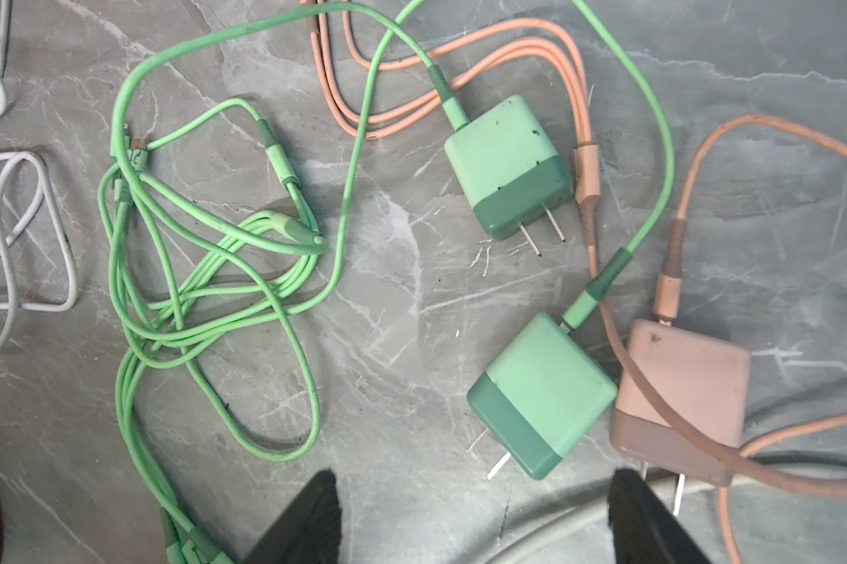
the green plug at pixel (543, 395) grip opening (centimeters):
4.6
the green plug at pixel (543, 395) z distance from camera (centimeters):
17.3
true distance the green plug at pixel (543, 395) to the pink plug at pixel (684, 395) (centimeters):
5.0
